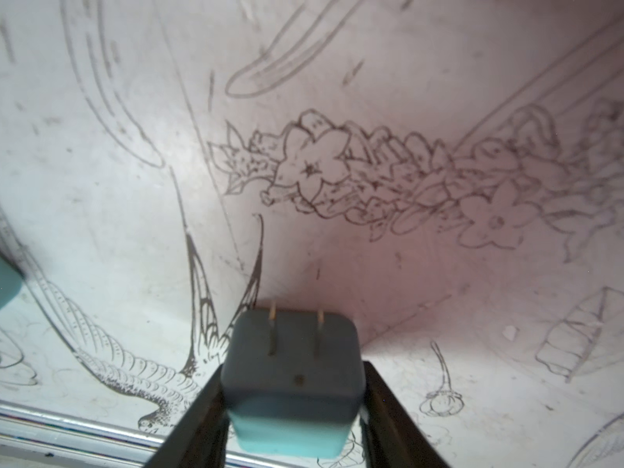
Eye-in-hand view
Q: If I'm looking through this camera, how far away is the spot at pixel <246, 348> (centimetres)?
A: 8.2 cm
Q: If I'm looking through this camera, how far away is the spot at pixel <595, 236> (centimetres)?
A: 7.8 cm
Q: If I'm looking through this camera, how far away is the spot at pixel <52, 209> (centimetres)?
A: 7.2 cm
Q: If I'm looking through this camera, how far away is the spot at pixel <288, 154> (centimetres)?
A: 6.5 cm
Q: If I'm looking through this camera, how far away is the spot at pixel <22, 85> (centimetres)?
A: 5.6 cm
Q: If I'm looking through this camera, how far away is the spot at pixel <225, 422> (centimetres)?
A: 8.4 cm
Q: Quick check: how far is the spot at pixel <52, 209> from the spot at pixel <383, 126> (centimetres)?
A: 9.5 cm
